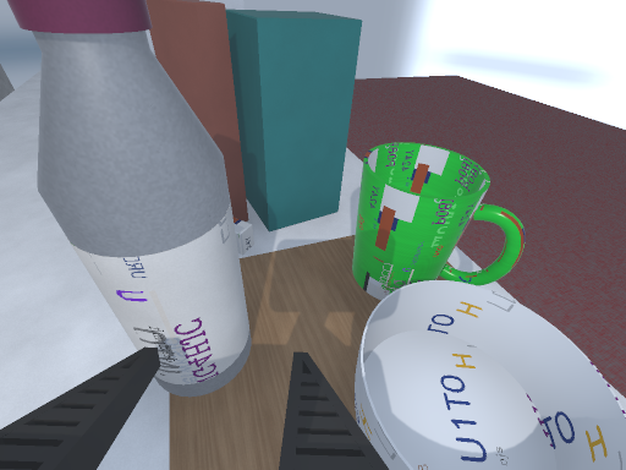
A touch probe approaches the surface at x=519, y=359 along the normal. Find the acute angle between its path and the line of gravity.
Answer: 83 deg
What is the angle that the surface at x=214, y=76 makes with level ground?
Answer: 89 deg
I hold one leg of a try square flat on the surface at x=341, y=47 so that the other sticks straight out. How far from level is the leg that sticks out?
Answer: 0 deg
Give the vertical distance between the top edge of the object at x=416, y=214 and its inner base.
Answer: 8 cm
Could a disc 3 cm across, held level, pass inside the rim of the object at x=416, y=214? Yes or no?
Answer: Yes
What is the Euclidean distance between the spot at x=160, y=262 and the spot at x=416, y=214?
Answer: 13 cm
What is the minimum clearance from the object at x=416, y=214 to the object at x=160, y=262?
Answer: 8 cm
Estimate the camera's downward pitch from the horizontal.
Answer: 40 deg
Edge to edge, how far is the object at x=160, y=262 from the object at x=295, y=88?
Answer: 9 cm
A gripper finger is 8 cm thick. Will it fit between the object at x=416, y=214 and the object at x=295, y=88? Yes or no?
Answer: No
